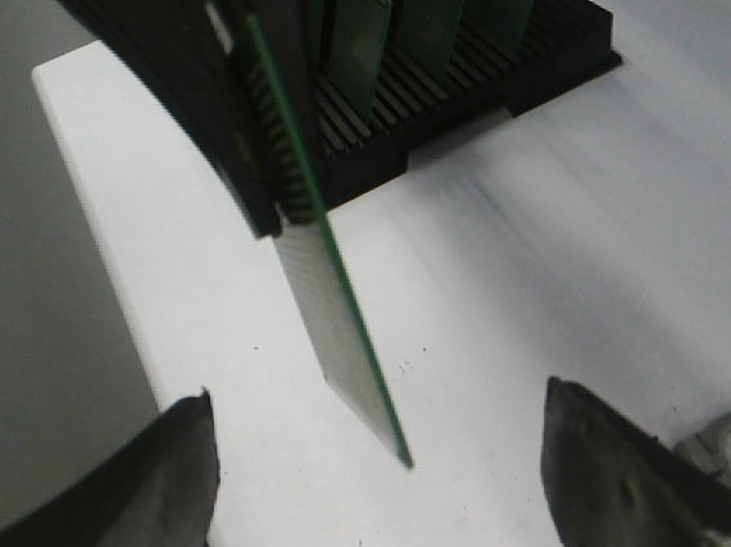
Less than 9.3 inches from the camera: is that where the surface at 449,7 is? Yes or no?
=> no
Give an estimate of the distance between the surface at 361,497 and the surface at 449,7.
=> In the real scene, the surface at 361,497 and the surface at 449,7 are separated by 11.3 inches, point to point.
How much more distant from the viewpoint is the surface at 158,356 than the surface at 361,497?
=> Measured from the camera, the surface at 158,356 sits behind the surface at 361,497 by 2.0 inches.
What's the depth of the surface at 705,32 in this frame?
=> The camera sees the surface at 705,32 at a depth of 18.0 inches.
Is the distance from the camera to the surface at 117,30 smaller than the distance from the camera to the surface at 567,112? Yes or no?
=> yes
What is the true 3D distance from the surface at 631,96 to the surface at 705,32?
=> Measured point to point, the surface at 631,96 and the surface at 705,32 are 3.4 inches apart.
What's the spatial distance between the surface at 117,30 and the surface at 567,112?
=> The estimated distance from the surface at 567,112 to the surface at 117,30 is 14.8 inches.
